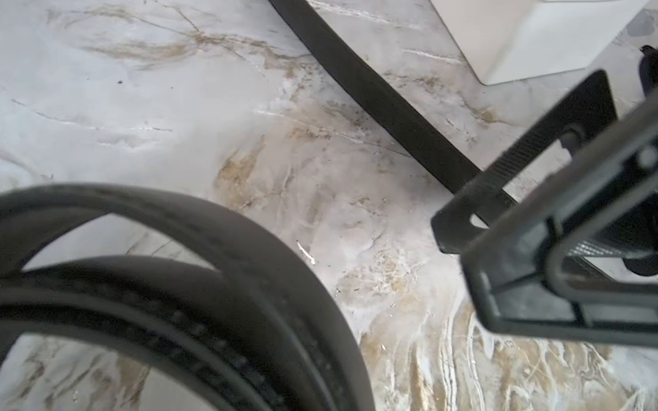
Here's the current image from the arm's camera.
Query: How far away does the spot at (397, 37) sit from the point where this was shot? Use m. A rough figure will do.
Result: 0.35 meters
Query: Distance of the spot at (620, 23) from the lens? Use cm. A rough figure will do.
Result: 33 centimeters
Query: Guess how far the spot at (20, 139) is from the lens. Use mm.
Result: 229 millimeters
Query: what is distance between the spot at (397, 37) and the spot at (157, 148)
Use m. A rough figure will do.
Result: 0.24 meters
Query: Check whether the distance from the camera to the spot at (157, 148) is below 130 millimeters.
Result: no
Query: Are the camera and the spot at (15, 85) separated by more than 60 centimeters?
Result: no
